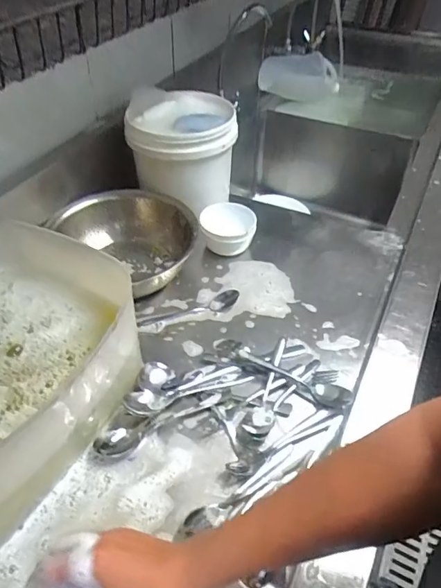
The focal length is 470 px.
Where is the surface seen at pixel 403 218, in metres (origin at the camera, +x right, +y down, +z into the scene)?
(0.403, -0.167, 1.037)

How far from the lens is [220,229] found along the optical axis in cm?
88.5

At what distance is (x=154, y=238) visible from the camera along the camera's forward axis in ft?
3.022

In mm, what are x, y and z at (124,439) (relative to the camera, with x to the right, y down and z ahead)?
(-128, 194, 628)

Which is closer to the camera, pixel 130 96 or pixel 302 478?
pixel 302 478

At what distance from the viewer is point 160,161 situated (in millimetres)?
899

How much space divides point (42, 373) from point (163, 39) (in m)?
0.894

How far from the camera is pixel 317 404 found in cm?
67.7

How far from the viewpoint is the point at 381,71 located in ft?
5.664

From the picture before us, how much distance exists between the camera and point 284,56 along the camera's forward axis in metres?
1.633

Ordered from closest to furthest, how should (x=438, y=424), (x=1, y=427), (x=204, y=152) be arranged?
(x=438, y=424) → (x=1, y=427) → (x=204, y=152)

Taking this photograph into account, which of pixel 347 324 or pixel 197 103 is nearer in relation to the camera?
pixel 347 324

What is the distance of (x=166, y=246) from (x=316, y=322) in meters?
0.324

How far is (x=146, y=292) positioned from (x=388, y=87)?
4.582 ft

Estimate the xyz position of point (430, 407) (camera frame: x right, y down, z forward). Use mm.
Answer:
(166, 89, 371)

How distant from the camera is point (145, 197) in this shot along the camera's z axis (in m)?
0.926

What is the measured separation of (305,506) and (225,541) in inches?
3.01

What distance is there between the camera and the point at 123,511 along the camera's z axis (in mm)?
564

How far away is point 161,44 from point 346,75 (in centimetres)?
85.0

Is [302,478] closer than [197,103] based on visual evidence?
Yes

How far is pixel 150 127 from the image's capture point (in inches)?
36.78

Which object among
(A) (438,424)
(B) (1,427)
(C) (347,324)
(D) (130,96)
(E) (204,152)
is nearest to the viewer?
(A) (438,424)

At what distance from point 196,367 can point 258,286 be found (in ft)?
0.706
